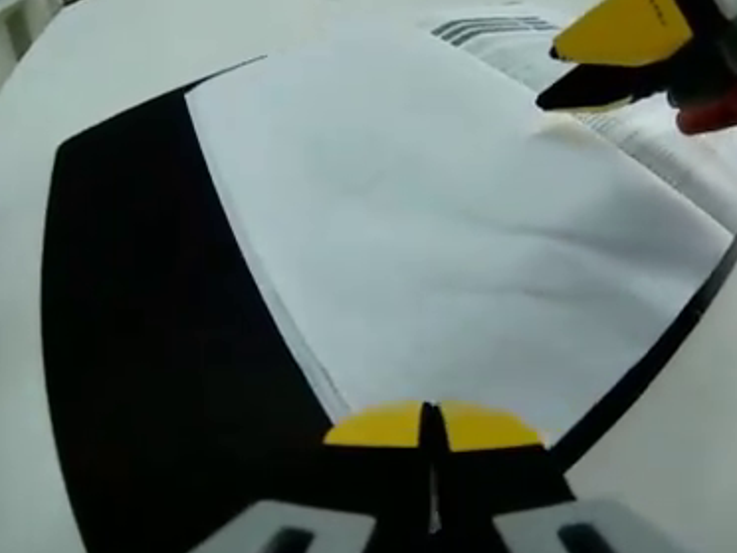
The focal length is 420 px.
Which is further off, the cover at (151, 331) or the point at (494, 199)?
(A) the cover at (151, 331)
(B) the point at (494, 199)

B

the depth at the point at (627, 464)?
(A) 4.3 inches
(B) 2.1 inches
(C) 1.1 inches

A

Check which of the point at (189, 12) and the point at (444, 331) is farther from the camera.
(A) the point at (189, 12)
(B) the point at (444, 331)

A

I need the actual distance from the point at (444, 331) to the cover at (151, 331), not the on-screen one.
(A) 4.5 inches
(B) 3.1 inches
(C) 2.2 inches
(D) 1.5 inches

A

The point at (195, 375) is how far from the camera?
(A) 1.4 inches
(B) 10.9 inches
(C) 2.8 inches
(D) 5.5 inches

D

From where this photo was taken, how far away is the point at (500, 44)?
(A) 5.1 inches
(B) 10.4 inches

B

